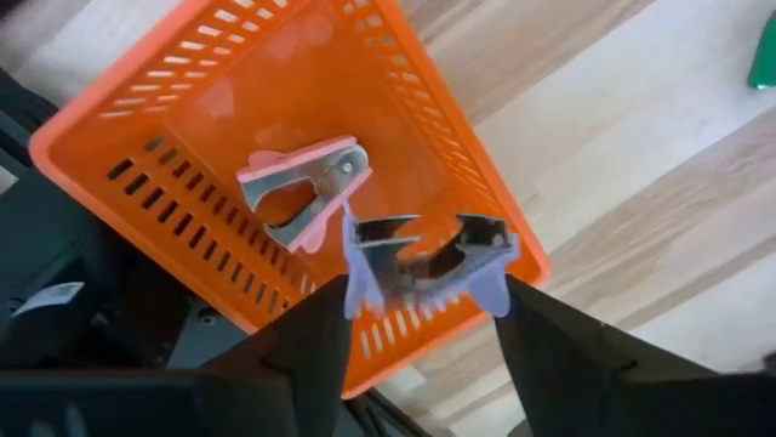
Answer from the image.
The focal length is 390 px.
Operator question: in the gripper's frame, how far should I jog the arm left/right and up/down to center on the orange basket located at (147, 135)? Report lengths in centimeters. Left 10.6 cm, up 3.5 cm
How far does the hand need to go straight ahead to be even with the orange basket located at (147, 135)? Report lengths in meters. 0.058 m
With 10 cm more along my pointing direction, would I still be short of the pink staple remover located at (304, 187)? No
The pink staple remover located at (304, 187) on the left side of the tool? Yes
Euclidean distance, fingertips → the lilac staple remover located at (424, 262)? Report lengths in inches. 0.9 in
